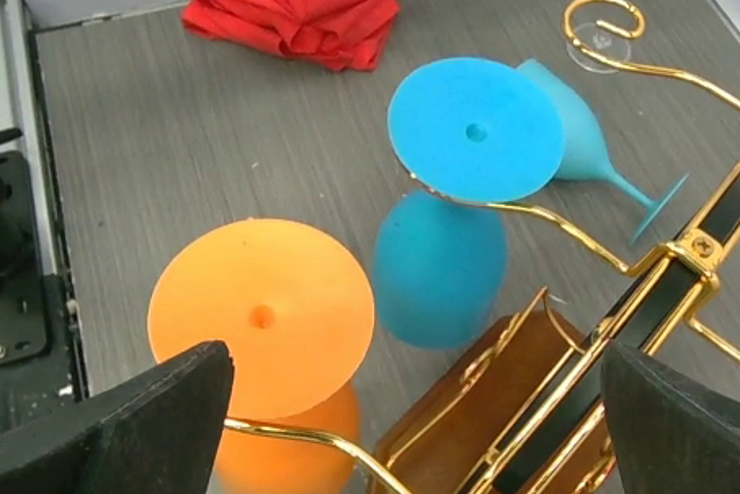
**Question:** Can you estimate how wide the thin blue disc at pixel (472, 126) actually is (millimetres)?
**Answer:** Probably around 75 millimetres.

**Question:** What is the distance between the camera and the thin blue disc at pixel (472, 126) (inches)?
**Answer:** Roughly 10.8 inches from the viewpoint.

